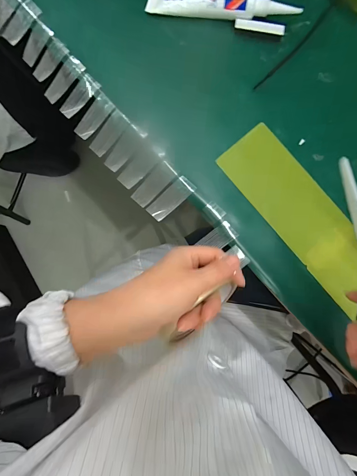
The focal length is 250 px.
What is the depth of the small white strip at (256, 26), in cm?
26.4
